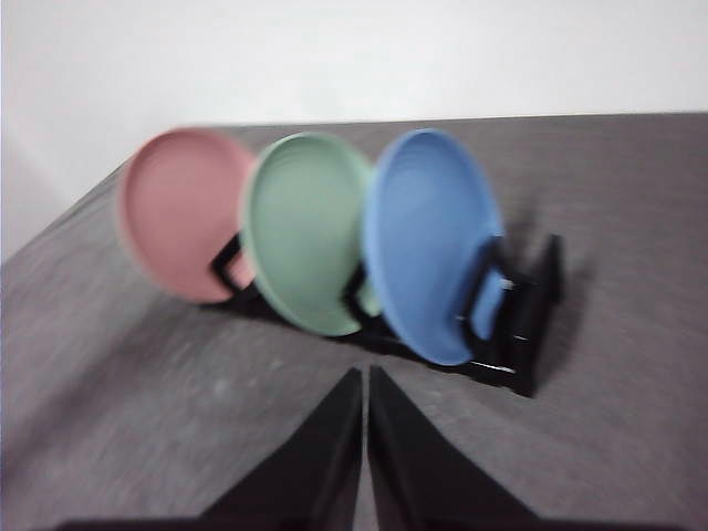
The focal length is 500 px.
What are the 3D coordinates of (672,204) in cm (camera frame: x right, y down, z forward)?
(32.7, -6.3, 53.1)

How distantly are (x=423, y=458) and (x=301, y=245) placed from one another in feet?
1.34

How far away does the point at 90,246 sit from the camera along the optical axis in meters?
0.80

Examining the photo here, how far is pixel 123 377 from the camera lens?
56.5cm

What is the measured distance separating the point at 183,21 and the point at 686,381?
90.8 cm

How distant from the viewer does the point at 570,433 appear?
389 millimetres

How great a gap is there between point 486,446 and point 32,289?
0.70 metres

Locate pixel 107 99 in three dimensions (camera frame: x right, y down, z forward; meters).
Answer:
(-0.578, -0.375, 1.137)

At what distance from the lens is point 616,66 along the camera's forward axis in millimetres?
631

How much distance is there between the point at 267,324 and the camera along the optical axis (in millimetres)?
565

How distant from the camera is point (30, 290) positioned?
2.462ft

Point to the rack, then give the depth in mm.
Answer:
[520,321], 383 mm

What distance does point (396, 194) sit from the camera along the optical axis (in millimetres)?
411

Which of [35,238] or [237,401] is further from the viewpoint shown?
[35,238]

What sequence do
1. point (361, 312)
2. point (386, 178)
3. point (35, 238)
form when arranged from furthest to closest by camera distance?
1. point (35, 238)
2. point (361, 312)
3. point (386, 178)

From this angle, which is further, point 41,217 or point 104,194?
point 41,217

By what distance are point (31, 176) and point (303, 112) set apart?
3.431 feet

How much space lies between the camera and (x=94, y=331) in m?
0.64
